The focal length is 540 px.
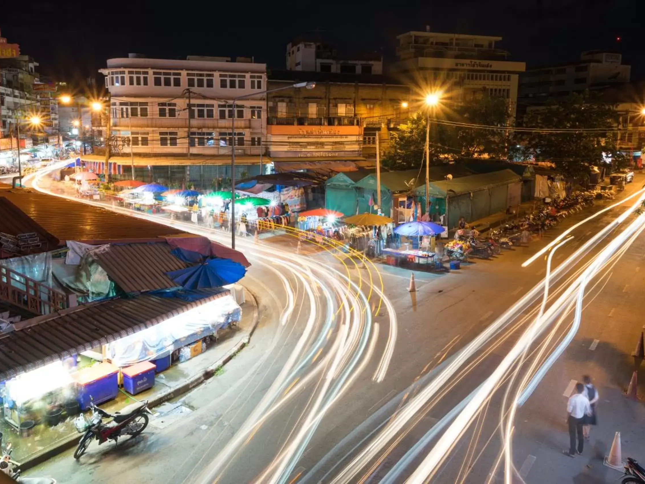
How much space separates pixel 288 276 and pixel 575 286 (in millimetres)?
12195

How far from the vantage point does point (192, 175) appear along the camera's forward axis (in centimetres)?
4928

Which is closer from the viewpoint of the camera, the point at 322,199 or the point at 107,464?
the point at 107,464

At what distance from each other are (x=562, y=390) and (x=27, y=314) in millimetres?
12811

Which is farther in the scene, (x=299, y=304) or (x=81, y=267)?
(x=299, y=304)

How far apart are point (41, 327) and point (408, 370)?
29.6ft

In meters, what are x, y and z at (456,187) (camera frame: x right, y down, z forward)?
(8.70, -3.58, 35.26)

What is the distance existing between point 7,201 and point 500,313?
51.9ft

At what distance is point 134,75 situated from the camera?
1865 inches

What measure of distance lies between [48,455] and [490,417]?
30.3 ft

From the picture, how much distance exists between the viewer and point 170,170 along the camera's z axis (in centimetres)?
4858

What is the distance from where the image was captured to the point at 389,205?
3450 centimetres

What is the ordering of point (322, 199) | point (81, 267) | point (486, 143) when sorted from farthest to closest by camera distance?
point (486, 143) → point (322, 199) → point (81, 267)

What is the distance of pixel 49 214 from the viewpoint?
59.2ft

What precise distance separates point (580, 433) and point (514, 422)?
1.50 meters

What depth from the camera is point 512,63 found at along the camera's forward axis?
245 ft

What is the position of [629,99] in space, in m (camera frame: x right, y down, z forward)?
(43.24, -20.02, 76.27)

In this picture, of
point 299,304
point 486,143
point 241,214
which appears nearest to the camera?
point 299,304

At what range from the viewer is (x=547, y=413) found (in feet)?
40.0

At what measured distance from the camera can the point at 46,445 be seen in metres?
10.8

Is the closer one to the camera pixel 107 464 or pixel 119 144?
pixel 107 464

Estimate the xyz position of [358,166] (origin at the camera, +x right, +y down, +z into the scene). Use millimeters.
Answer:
(3539, -7475, 53435)

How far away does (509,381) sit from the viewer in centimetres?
1373
